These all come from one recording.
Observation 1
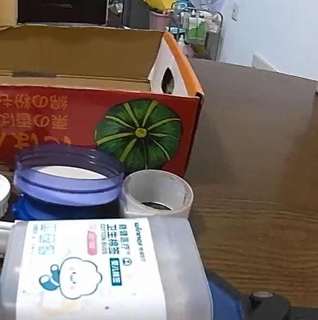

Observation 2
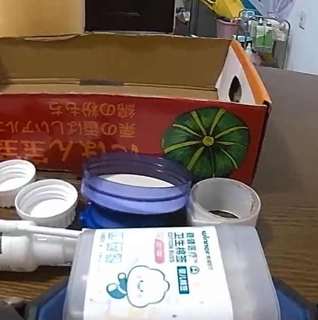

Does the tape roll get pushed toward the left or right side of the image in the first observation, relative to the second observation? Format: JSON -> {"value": "left"}
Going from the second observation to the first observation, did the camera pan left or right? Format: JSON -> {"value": "right"}
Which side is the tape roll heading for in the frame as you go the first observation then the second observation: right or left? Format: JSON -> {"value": "right"}
